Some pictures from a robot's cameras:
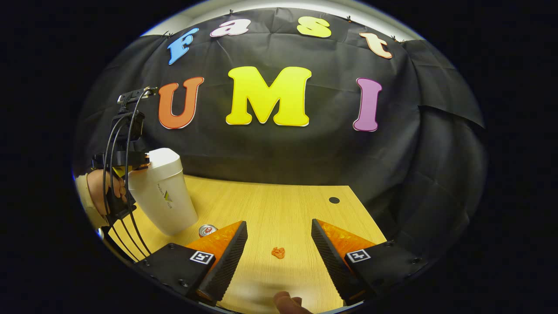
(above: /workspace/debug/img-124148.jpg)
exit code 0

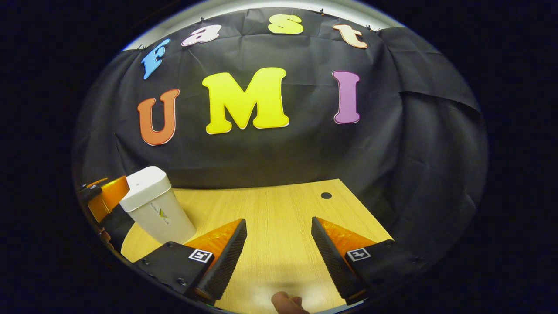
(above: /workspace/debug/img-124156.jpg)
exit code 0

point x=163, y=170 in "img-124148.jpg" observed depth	28.5 cm
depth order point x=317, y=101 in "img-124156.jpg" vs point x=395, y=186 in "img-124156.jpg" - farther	Point x=395, y=186 in "img-124156.jpg"
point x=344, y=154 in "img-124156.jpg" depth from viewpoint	67.8 cm
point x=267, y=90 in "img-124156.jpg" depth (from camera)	50.4 cm
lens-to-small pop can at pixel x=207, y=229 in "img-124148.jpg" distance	30.3 cm
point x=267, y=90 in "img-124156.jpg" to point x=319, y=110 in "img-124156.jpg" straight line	24.4 cm
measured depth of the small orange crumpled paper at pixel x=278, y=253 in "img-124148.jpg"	35.0 cm
